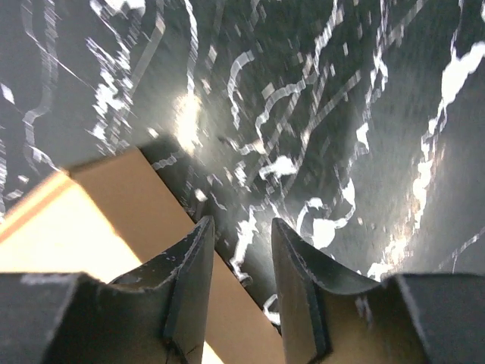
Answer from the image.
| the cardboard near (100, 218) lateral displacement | 6.5 centimeters left. |
